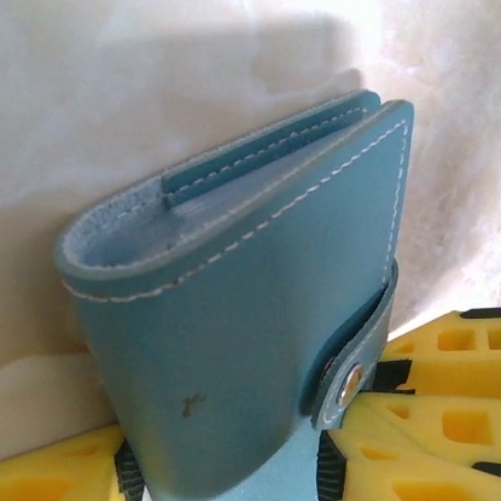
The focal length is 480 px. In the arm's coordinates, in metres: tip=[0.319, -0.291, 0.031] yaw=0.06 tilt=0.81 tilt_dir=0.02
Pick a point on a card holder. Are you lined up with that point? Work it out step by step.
Card holder: at (232, 279)
Spot straight below the gripper: (232, 450)
Gap right in the picture ≈ -0.007 m
Gap up in the picture ≈ 0.045 m
Picture right, in the arm's axes = (cos(yaw), sin(yaw)) = (cos(0.06), sin(0.06)) = (0.998, 0.060)
Picture up, in the arm's axes = (-sin(yaw), cos(yaw)) = (-0.060, 0.998)
Move = gap right * picture right + gap up * picture up = -0.007 * (0.998, 0.060) + 0.045 * (-0.060, 0.998) = (-0.010, 0.044) m
New position = tip + move = (0.319, -0.291) + (-0.010, 0.044) = (0.309, -0.247) m
Distance to move = sqrt((-0.010)^2 + 0.044^2) = 0.045 m
Lined up (within 0.02 m)? 0.045 >= 0.02, so no
